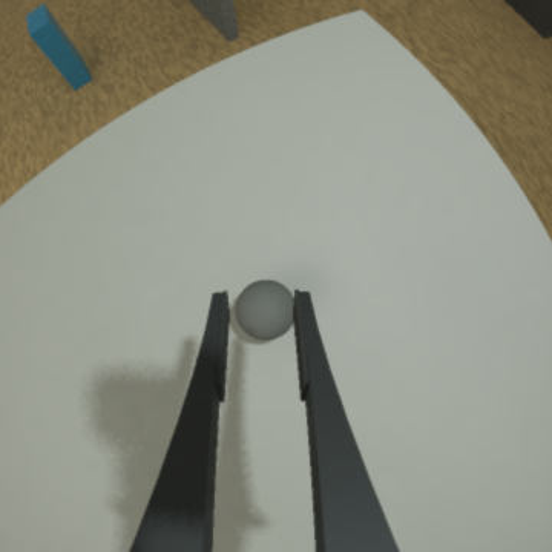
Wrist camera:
Input: Does the end effector need a leftward or rightward shift to align with the spot at 385,331?
1. right 2. left
Output: 1
Input: How far ahead along the tool axis is the ball from the TCP?
1. 3.2 cm 2. 4.8 cm 3. 2.1 cm 4. 7.3 cm
Output: 2
Input: Find the distance between the spot at 141,121 and the camera.
1. 62.2 cm 2. 41.6 cm 3. 27.8 cm 4. 18.5 cm
Output: 3
Input: Side offset from my fingertips to the ball, in cm?
Output: Right: 0.4 cm
Input: Whether the spot at 141,121 is to the gripper's right.
1. Yes 2. No
Output: 2
Input: Determine if the end effector, advanced 3 cm along its pointing direction, would still be short of the spot at 385,331.
1. Yes 2. No
Output: 1
